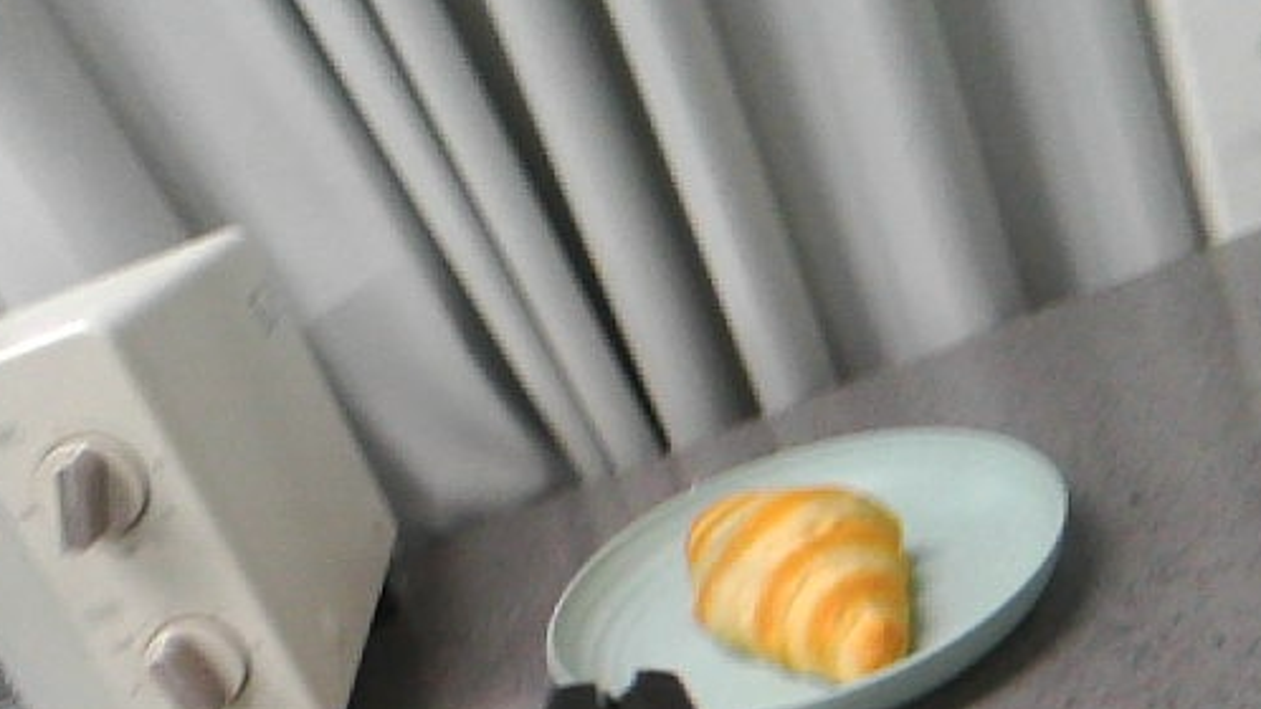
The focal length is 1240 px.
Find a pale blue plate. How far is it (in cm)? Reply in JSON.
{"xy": [991, 517], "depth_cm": 48.0}
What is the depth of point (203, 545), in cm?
44.2
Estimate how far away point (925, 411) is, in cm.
63.0
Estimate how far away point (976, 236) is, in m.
0.708
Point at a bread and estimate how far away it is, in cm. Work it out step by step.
Pixel: (803, 581)
Edges: (692, 584), (912, 584)
Size in the image = 912 - 692 = 220 px
Real size ≈ 8.2 cm
Depth = focal length · real size / size in the image = 1240 · 8.2 / 220 = 46.2 cm
